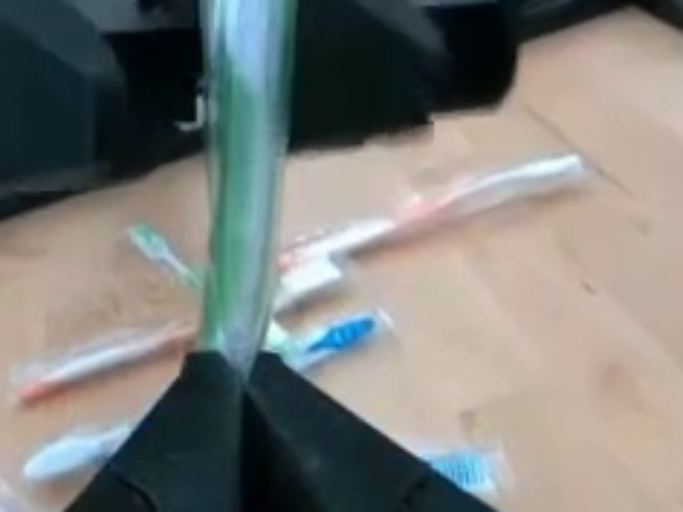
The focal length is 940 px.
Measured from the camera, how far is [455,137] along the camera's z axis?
2.001ft

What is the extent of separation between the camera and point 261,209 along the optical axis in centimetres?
10.3

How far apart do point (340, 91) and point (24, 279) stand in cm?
49.9

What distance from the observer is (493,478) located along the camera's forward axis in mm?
398

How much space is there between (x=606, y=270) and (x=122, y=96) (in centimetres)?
41.5

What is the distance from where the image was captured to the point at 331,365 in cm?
46.7

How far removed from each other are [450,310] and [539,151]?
14.3 cm

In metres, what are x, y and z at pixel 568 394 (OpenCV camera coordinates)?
(0.093, 0.059, 0.428)

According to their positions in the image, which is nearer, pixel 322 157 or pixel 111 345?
pixel 111 345

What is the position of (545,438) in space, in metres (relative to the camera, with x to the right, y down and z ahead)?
(0.080, 0.074, 0.411)

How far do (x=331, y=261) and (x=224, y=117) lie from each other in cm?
43.4

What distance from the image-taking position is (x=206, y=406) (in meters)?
0.09

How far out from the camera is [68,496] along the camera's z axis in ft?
1.40

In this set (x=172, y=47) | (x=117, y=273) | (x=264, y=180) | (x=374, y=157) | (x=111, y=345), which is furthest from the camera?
(x=374, y=157)

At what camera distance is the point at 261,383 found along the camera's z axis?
9.6 cm

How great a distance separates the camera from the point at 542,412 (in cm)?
42.3

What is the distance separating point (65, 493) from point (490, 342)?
21.2 cm

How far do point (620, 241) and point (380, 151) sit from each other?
170 mm

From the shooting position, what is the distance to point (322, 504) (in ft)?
0.24

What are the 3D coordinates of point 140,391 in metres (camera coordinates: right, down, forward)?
(-0.105, 0.071, 0.478)

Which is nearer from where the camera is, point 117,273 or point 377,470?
point 377,470

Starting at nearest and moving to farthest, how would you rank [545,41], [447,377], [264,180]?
[264,180] < [447,377] < [545,41]

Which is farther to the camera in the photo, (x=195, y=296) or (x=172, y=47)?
(x=195, y=296)
